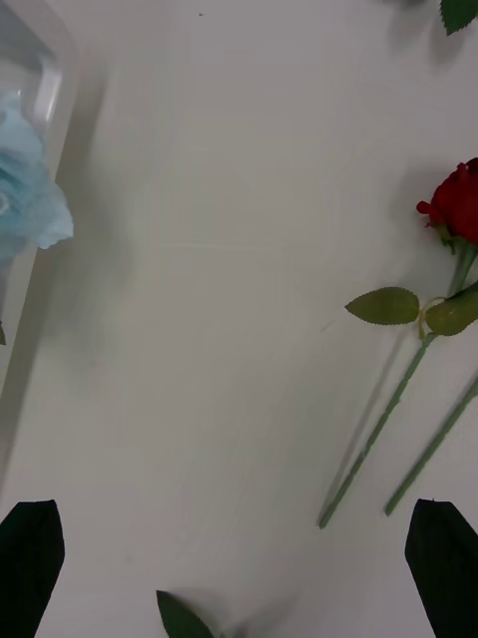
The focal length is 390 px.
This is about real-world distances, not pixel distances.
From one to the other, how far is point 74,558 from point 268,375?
242mm

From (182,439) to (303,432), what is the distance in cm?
10.5

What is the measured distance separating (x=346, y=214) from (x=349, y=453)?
0.209 meters

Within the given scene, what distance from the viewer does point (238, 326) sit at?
12.62 inches

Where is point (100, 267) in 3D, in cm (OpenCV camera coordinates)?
(-10.6, -4.0, 30.2)

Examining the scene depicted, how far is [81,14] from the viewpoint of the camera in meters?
0.268

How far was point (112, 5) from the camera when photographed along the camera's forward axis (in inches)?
10.56

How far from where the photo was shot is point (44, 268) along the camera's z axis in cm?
29.8

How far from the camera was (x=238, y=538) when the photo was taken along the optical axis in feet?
1.178

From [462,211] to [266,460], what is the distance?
10.01 inches

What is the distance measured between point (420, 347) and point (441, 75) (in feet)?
0.712

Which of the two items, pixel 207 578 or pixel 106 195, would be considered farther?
pixel 207 578

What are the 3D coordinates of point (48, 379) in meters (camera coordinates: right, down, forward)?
(-0.152, 0.049, 0.314)

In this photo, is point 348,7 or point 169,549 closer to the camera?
point 348,7

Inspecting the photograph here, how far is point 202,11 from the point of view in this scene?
274 mm

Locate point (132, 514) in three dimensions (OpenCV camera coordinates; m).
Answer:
(-0.092, 0.174, 0.344)

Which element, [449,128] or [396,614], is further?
[396,614]

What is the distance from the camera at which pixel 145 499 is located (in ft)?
1.124

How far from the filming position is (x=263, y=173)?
0.983 ft

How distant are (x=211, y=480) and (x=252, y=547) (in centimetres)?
8.1

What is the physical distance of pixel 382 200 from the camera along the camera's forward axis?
0.312 m
